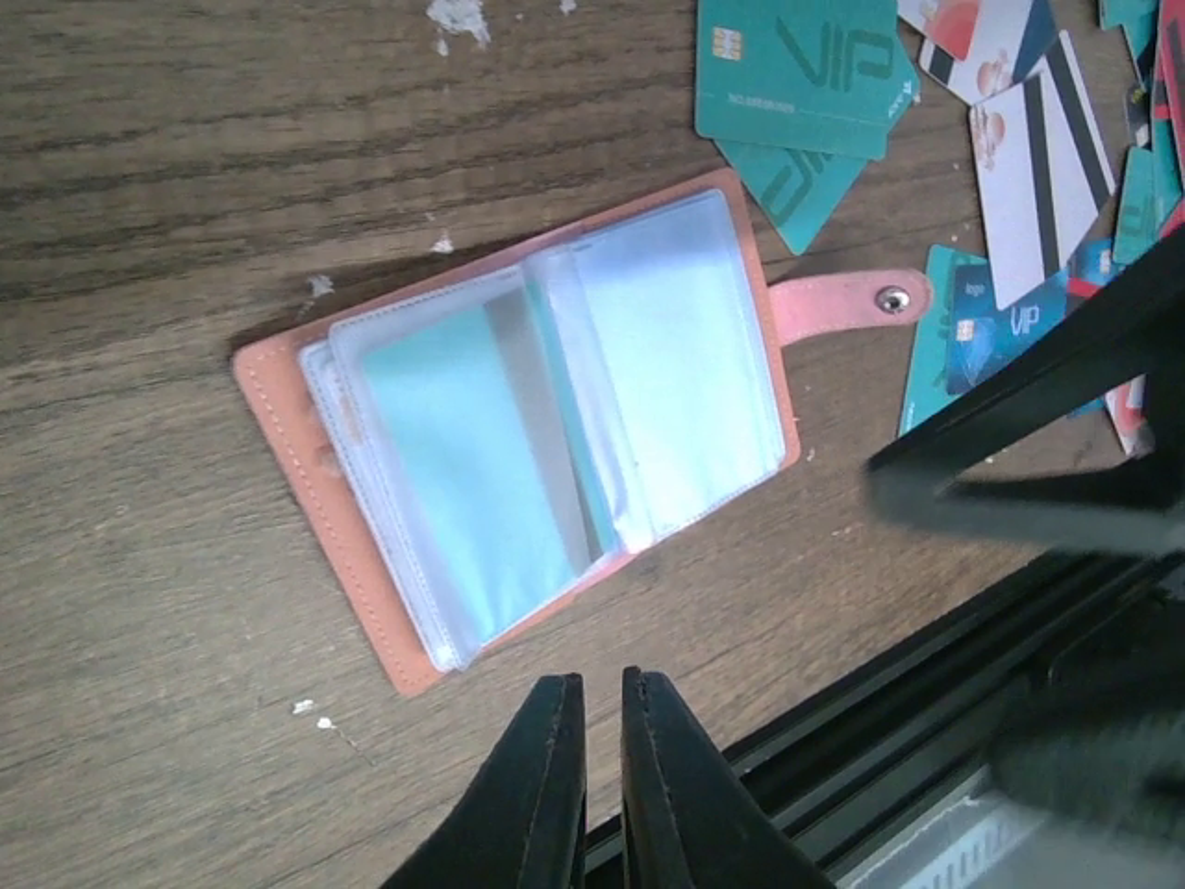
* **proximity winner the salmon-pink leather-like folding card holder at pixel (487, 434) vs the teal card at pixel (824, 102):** the salmon-pink leather-like folding card holder
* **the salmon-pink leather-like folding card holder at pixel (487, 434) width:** 9.9 centimeters
